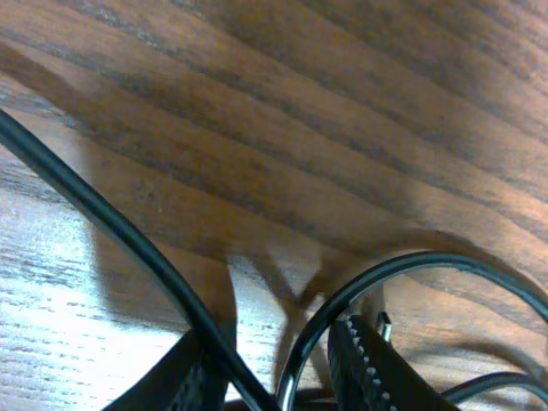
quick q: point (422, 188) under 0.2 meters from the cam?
Yes
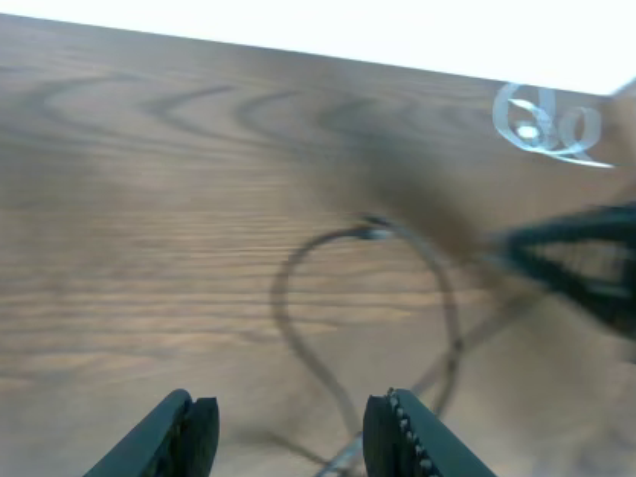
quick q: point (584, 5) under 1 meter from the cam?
Yes
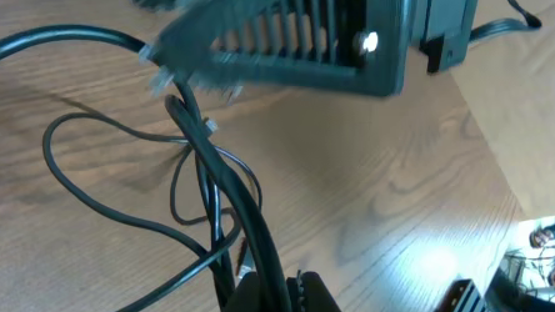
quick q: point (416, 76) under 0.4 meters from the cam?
No
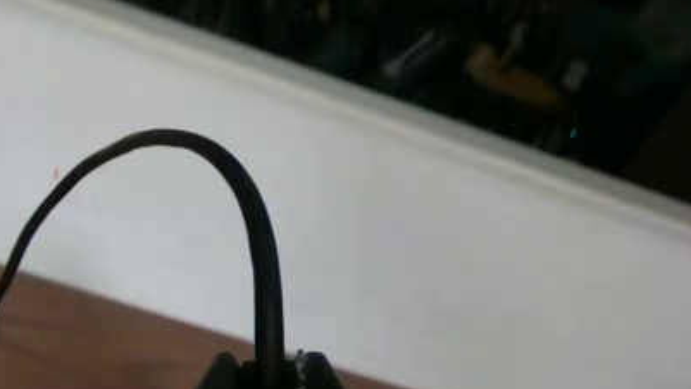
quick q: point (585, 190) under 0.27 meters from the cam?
No
